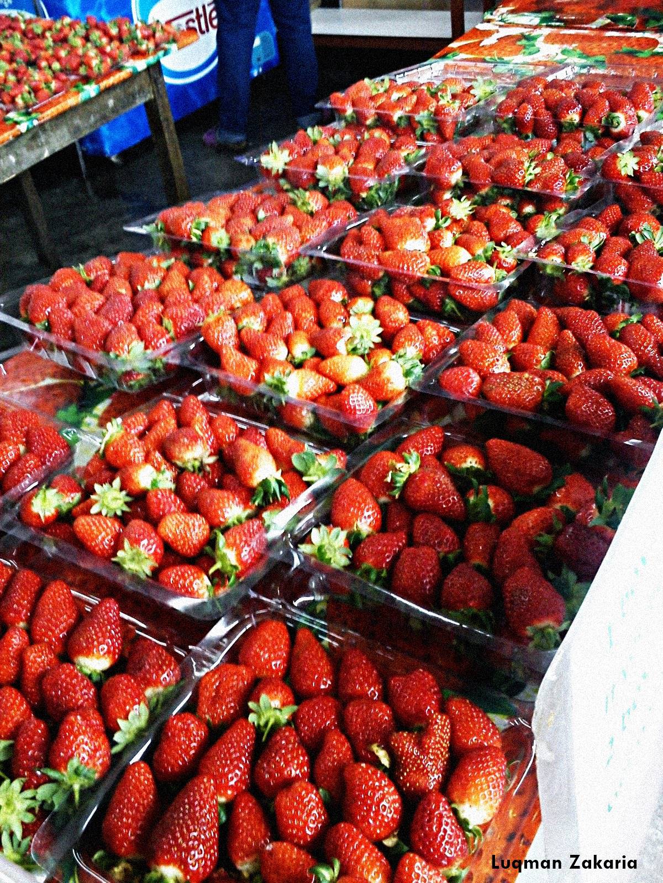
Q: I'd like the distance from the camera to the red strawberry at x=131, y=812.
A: 57.0 cm
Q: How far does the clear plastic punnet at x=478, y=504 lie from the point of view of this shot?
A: 68.0 cm
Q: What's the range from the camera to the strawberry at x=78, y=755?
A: 58.3 cm
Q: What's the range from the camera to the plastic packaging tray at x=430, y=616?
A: 63.1 cm
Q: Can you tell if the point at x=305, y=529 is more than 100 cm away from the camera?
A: No
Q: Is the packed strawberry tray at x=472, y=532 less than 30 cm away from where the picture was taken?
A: No
